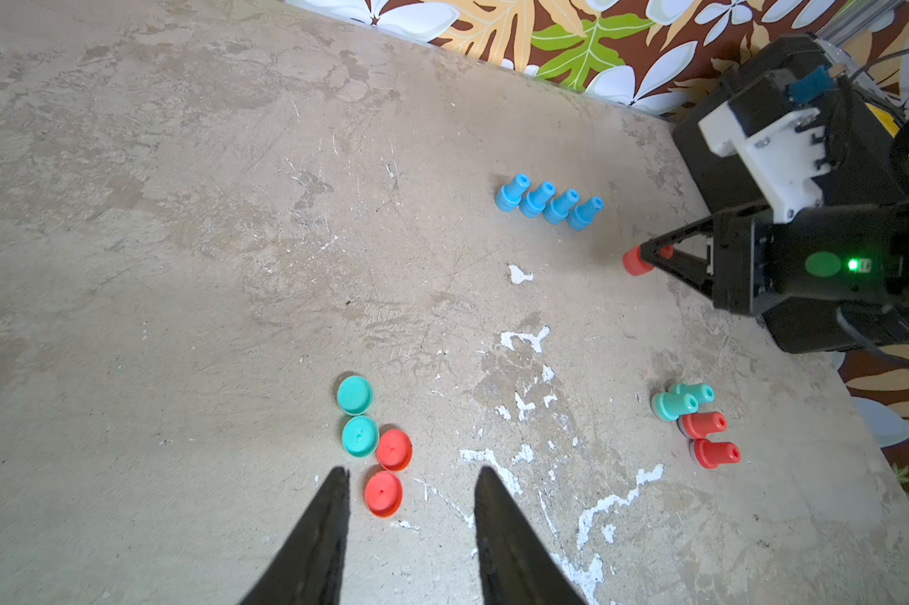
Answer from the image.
How far away does the red cap near [394, 452] sit from the point where this was shot? [cm] About 25.2 cm
side-to-side offset of the red cap near [394, 452] from fingertips
[cm] 1.5 cm to the left
